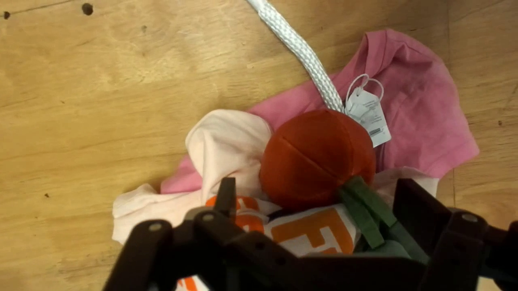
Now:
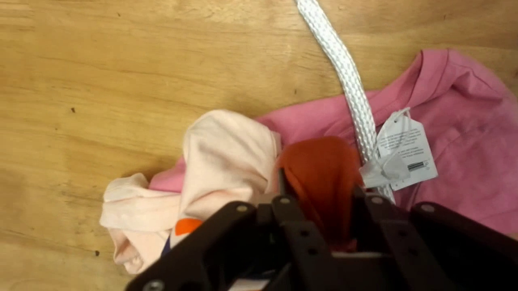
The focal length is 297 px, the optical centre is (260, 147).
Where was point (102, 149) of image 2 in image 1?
[85, 220]
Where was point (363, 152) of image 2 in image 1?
hidden
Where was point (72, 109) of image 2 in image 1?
[45, 195]
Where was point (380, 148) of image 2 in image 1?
hidden
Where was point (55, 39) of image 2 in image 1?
[10, 140]
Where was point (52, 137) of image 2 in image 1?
[35, 226]
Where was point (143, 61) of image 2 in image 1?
[97, 134]
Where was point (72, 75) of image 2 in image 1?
[36, 165]
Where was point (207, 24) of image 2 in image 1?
[142, 87]
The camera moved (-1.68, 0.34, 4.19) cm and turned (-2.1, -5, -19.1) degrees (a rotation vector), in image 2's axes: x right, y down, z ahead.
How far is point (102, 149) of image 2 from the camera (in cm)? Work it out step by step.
Same point in image 1: (85, 220)
Lens distortion: small
Without the rotation = (85, 220) rotated by (2.1, 5, 19.1) degrees = (107, 152)
Parallax in x = 107 - 102 = 5 px, too small to triangulate
Estimated depth ≈ 27.3 cm
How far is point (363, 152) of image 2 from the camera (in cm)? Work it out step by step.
Same point in image 1: hidden, so can't triangulate
Estimated depth ≈ 20.8 cm
